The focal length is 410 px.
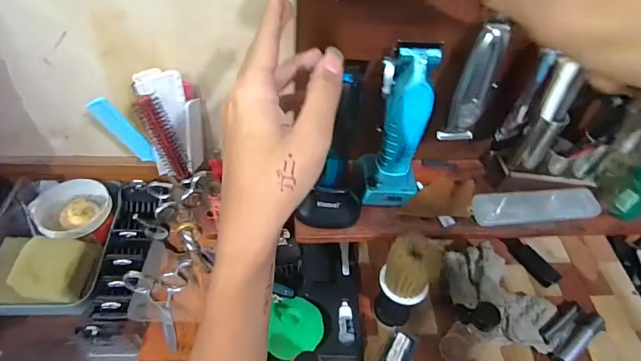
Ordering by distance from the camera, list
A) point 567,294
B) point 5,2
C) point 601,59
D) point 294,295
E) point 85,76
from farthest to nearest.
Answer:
1. point 567,294
2. point 294,295
3. point 85,76
4. point 5,2
5. point 601,59

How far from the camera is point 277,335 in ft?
1.60

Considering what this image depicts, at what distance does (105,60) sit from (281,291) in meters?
0.33

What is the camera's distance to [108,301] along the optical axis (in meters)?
0.46

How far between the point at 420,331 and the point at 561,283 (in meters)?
0.22

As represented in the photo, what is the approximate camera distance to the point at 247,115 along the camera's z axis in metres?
0.24

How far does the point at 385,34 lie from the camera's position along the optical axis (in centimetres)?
41.0

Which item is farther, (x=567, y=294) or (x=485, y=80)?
(x=567, y=294)

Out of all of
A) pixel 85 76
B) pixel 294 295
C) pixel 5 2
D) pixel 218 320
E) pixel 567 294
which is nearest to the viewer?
pixel 218 320

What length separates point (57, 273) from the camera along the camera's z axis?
441 mm

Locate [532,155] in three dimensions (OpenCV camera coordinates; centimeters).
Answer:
(26.3, -3.1, 50.6)

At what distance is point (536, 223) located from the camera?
0.50 metres

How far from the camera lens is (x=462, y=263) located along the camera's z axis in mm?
553

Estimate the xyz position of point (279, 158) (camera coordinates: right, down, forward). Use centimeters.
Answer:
(-2.4, -1.3, 23.3)

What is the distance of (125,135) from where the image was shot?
46.2cm

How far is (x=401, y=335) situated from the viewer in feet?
1.50

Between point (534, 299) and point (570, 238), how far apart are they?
148mm

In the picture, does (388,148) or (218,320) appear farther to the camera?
(388,148)

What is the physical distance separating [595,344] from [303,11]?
55.4cm

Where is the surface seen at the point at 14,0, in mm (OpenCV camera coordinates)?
(-279, -164, 371)

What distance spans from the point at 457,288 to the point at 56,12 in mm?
541

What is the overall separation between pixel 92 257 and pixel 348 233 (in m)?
0.30
